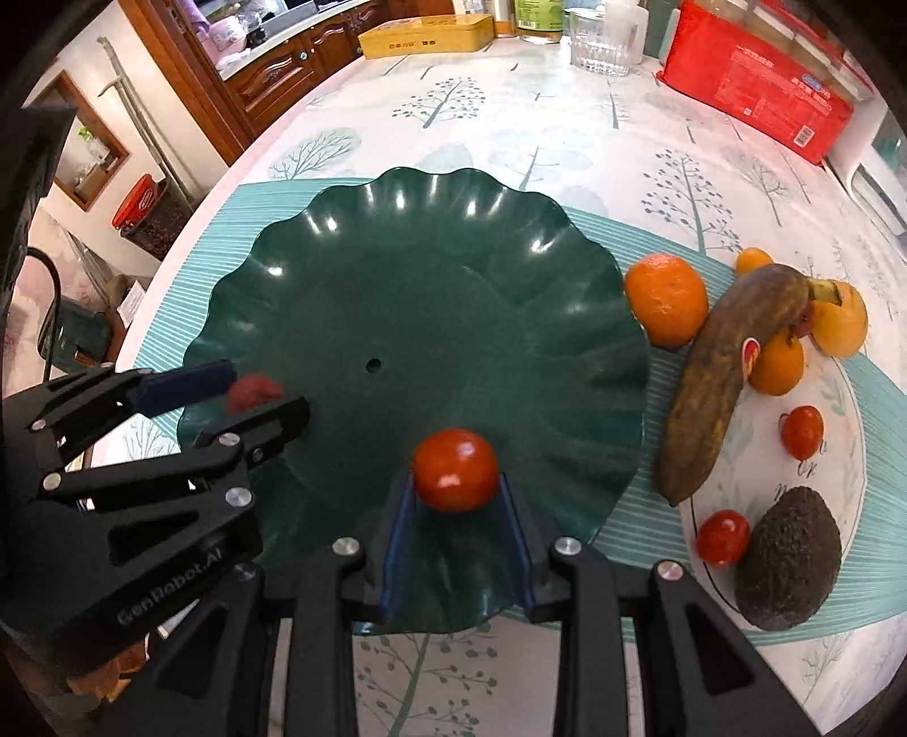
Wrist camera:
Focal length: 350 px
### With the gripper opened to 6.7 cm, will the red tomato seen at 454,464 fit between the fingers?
yep

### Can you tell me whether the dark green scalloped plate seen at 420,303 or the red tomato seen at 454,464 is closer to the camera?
the red tomato

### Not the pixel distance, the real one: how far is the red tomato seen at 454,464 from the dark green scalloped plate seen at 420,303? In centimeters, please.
around 9.4 cm

